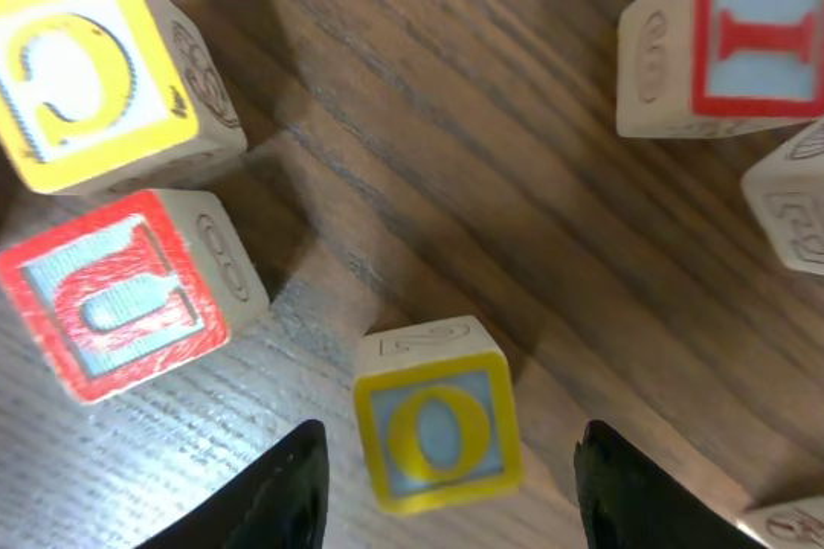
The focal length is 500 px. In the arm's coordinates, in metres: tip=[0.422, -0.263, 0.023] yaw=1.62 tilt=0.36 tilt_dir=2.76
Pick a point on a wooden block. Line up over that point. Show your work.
Wooden block: at (135, 290)
Spot straight below the gripper: (444, 450)
Offset right in the image ~ -0.054 m
Offset up in the image ~ 0.032 m
Image right, in the arm's axes = (cos(yaw), sin(yaw)) = (cos(1.62), sin(1.62)) = (-0.049, 0.999)
Image up, in the arm's axes = (-sin(yaw), cos(yaw)) = (-0.999, -0.049)
Move = offset right * image right + offset up * image up = -0.054 * (-0.049, 0.999) + 0.032 * (-0.999, -0.049) = (-0.029, -0.056) m
New position = tip + move = (0.422, -0.263) + (-0.029, -0.056) = (0.393, -0.319) m
Length of the move = sqrt((-0.029)**2 + (-0.056)**2) = 0.063 m
Lined up to begin with (within 0.02 m)? 0.063 >= 0.02, so no
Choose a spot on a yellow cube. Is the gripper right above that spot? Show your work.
Yellow cube: at (98, 86)
Spot straight below the gripper: (444, 450)
Offset right in the image ~ -0.057 m
Offset up in the image ~ 0.066 m
Image right, in the arm's axes = (cos(yaw), sin(yaw)) = (cos(1.62), sin(1.62)) = (-0.049, 0.999)
Image up, in the arm's axes = (-sin(yaw), cos(yaw)) = (-0.999, -0.049)
Move = offset right * image right + offset up * image up = -0.057 * (-0.049, 0.999) + 0.066 * (-0.999, -0.049) = (-0.063, -0.060) m
New position = tip + move = (0.422, -0.263) + (-0.063, -0.060) = (0.359, -0.323) m
Length of the move = sqrt((-0.063)**2 + (-0.060)**2) = 0.087 m
Lined up (within 0.02 m)? 0.087 >= 0.02, so no
